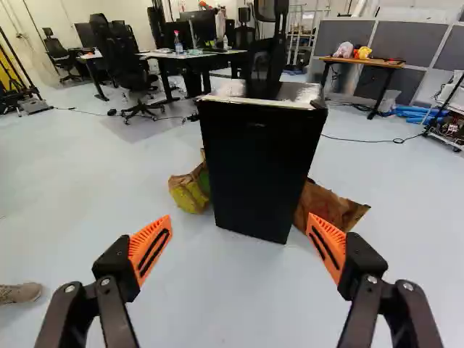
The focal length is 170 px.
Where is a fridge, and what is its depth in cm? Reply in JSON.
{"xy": [258, 162], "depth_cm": 72.8}
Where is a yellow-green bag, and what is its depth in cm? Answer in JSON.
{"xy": [191, 189], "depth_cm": 118.0}
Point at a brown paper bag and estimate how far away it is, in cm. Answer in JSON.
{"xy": [330, 207], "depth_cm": 97.9}
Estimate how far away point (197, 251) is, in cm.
102.8
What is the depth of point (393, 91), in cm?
240.6
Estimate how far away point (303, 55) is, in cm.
487.1
